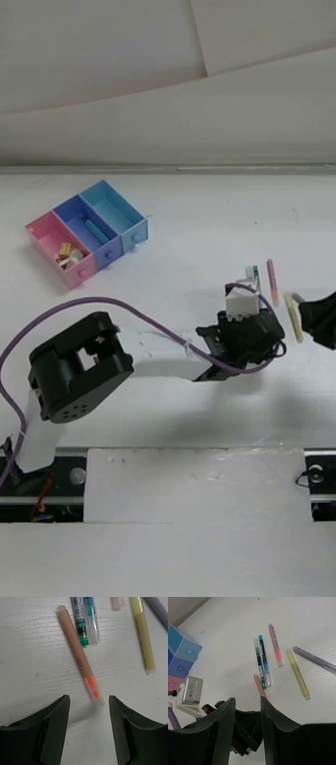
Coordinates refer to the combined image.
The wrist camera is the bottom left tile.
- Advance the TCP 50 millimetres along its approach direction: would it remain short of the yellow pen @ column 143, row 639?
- yep
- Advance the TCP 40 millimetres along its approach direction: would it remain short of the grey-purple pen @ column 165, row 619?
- yep
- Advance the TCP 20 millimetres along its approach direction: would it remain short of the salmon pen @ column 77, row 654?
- yep
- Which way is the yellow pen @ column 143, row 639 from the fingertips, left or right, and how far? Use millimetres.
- 72 millimetres to the right
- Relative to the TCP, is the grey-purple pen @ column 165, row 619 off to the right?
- yep
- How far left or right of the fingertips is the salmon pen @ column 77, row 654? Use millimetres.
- 13 millimetres to the left
